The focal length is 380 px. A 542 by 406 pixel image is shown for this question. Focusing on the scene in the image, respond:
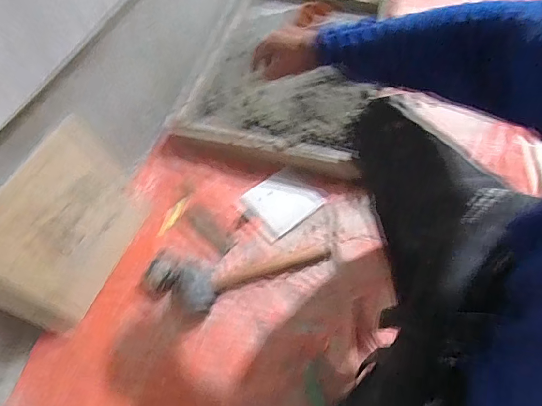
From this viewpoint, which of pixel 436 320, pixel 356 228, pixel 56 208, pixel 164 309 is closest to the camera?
pixel 436 320

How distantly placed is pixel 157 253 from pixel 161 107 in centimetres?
38.5

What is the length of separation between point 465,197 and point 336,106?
60.3cm

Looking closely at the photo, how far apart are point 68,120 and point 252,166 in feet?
1.398

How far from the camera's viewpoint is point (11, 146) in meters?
0.618

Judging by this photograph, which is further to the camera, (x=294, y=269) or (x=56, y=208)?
(x=294, y=269)

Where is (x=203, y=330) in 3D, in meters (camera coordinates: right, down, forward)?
(-0.135, 0.258, 0.763)

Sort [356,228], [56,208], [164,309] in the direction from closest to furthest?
[56,208] → [164,309] → [356,228]

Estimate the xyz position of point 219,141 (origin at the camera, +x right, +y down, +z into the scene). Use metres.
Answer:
(-0.128, -0.153, 0.946)

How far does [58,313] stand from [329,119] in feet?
2.548

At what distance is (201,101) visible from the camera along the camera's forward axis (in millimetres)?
1058

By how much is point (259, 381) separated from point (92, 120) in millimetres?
620

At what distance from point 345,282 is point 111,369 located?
49.9 cm

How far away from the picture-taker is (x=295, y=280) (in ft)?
2.725

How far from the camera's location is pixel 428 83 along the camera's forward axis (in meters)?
0.512

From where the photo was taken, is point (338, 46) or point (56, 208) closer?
point (338, 46)

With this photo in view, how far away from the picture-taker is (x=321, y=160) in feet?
3.018

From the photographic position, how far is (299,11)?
1233mm

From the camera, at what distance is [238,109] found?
1.057 meters

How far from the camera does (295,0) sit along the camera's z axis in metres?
1.348

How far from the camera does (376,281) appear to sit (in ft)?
2.604

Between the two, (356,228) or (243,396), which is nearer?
(243,396)

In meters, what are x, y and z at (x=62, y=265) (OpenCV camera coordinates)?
(-0.402, 0.121, 0.742)
